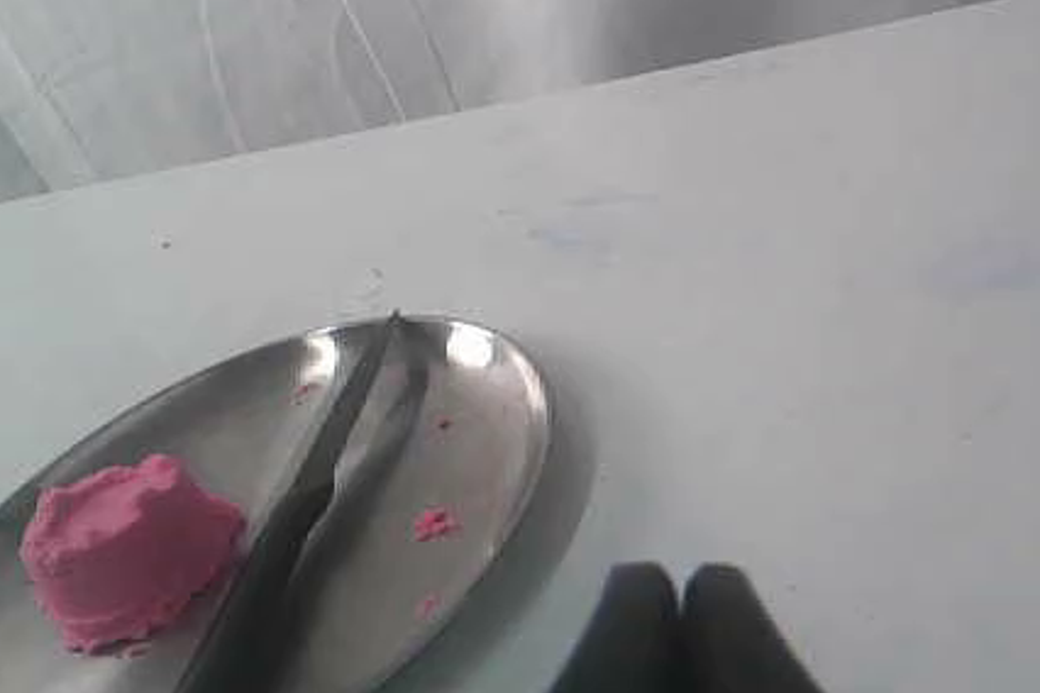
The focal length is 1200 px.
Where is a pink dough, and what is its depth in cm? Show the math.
Pixel: (118, 545)
Edges: (108, 470), (164, 626)
Size in the image = sqrt((164 - 108)^2 + (626 - 470)^2) = 166 px
True size ≈ 6.9 cm
Depth = focal length * true size / size in the image = 1200 * 6.9 / 166 = 49.9 cm
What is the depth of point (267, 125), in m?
1.029
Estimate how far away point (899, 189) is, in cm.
58.4
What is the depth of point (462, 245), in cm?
68.1
